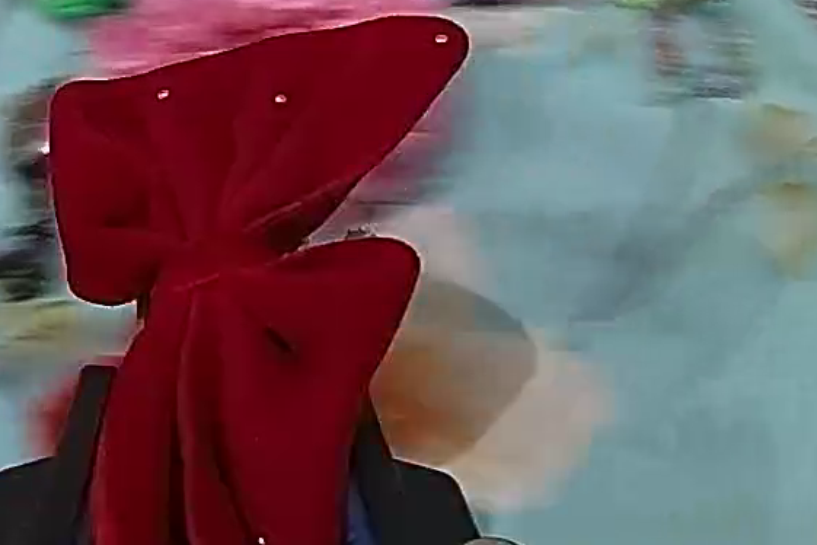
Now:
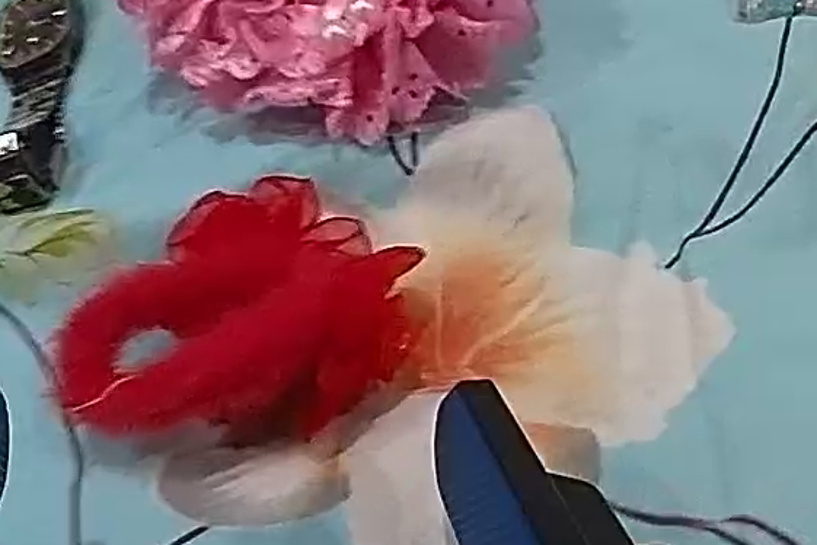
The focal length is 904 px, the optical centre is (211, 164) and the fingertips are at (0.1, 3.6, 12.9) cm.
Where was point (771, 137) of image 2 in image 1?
[668, 222]
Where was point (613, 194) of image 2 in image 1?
[520, 282]
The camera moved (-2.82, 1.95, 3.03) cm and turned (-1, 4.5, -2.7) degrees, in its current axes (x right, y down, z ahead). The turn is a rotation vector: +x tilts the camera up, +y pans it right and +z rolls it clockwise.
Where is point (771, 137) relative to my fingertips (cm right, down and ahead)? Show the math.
Match in image 1: (668, 222)
Lens distortion: too large to triangulate
Depth by eye ≈ 16.2 cm
Right of the camera ≈ 11.7 cm
Down from the camera ≈ -0.6 cm
From the fingertips = (right, down, depth) - fingertips = (11.7, -0.6, 16.2) - (0.1, 3.6, 12.9) = (11.6, -4.2, 3.3) cm
Would closing now pinch that exact spot? no
